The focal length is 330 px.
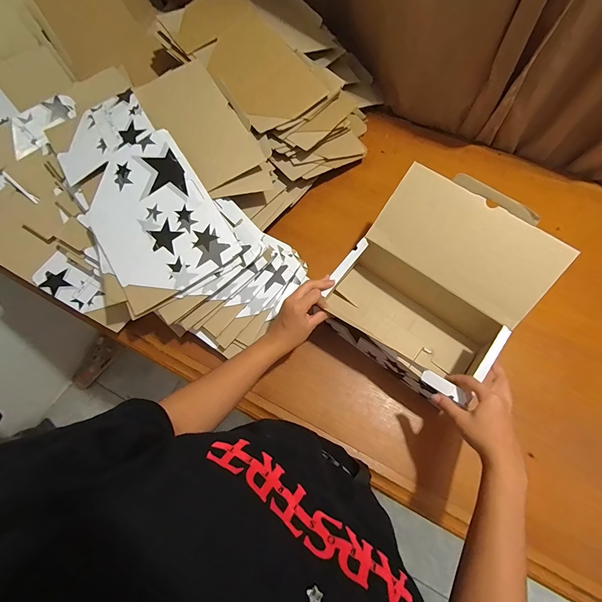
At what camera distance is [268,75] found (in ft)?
2.21

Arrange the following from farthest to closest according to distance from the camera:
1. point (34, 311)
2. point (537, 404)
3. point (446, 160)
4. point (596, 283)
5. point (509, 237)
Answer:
point (34, 311) > point (446, 160) > point (596, 283) > point (537, 404) > point (509, 237)

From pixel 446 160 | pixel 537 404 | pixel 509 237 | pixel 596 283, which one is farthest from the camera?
pixel 446 160

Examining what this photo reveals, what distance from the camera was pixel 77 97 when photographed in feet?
2.28

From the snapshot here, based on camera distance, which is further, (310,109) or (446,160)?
(446,160)

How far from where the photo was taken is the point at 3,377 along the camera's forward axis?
1.05 m

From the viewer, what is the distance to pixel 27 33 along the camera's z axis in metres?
0.61

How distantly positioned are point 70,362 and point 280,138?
1.10m

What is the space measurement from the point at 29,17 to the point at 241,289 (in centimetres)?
63.9

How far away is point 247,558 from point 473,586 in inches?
9.18

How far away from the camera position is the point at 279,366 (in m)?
0.61

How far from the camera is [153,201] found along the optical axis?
22.34 inches

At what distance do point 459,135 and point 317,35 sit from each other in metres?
0.40

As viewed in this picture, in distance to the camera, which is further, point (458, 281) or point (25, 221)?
point (25, 221)

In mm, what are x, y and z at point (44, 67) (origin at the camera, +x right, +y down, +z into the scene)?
(-502, -456, 650)

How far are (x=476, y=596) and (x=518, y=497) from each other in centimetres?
10.7

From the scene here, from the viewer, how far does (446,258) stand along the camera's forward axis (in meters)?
0.56

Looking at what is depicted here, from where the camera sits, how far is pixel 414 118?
2.665ft

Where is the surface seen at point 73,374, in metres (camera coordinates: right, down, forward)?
(-0.849, 0.274, 1.239)

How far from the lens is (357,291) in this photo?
2.168 ft

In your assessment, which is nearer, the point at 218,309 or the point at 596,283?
the point at 218,309

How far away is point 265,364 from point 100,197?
41.7 cm

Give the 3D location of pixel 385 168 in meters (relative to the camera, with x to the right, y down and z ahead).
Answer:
(0.196, -0.306, 0.768)
